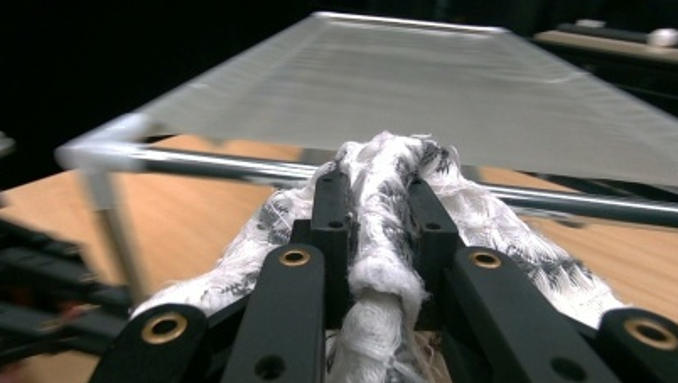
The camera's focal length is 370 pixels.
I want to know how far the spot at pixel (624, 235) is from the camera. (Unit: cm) ~43.9 cm.
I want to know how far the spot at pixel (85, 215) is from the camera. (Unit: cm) ~40.6 cm.
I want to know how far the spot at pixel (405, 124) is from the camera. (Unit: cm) ~18.6 cm.
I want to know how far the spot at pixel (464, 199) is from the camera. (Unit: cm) ~11.8 cm.
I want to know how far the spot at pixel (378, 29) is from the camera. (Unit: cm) ~47.6 cm.
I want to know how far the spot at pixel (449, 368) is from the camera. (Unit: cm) ~7.4 cm.
